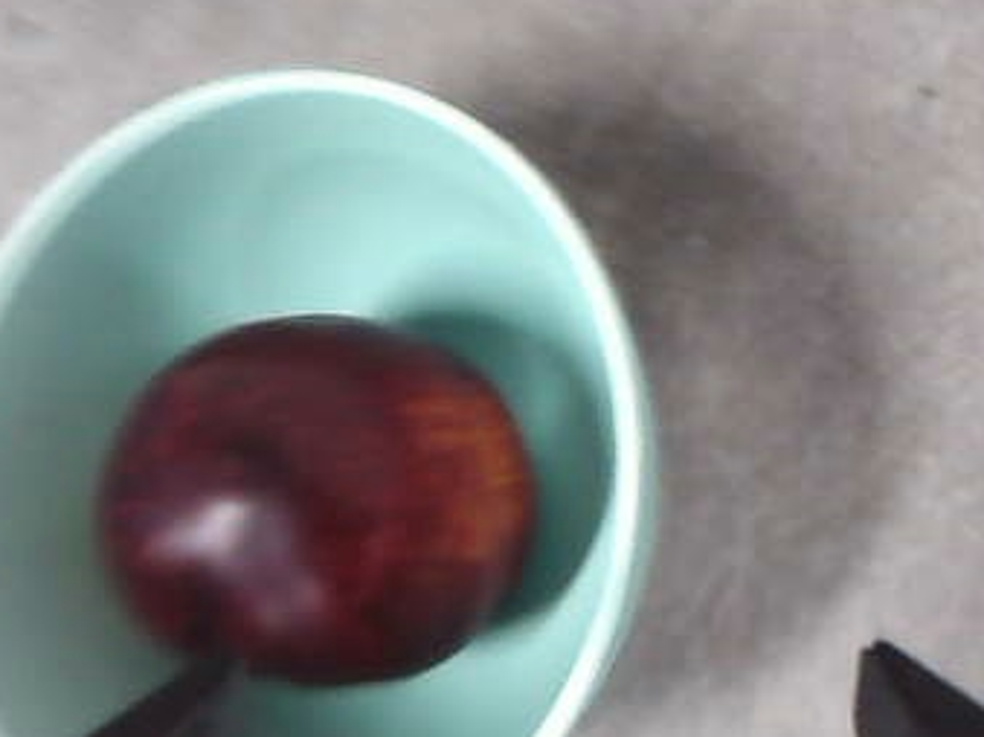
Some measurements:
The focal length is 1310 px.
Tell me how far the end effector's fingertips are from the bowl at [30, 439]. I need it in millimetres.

121 millimetres.

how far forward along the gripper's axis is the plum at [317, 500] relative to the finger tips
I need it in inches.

2.4 inches.

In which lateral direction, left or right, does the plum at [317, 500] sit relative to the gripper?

Left.

